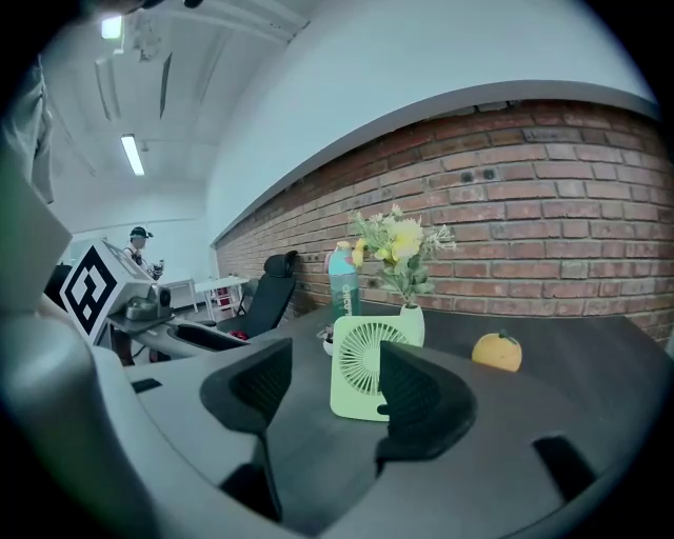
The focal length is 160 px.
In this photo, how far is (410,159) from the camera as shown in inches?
18.86

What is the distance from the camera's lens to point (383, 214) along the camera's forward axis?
589 millimetres

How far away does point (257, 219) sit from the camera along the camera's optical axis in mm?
1354

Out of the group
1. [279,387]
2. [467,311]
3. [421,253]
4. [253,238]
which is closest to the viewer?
[279,387]

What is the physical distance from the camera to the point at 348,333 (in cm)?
23.9

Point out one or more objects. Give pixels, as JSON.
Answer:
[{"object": "ceiling strip light", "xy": [133, 153]}]

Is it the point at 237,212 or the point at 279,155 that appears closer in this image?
the point at 279,155

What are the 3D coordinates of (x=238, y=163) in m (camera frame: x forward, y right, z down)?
(1.242, -0.941, -0.986)

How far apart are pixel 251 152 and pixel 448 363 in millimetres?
1551

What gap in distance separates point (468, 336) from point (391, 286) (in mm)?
272

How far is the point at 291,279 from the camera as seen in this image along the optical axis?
80.1 cm

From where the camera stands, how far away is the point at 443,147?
15.58 inches

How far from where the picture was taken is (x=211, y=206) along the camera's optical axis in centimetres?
249.0

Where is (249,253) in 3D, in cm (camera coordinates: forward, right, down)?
(162.4, -95.6, -13.6)

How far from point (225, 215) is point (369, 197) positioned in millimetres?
1857

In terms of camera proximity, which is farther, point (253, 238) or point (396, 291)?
point (253, 238)

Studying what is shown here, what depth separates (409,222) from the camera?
297 mm

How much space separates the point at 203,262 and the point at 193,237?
2.172 ft
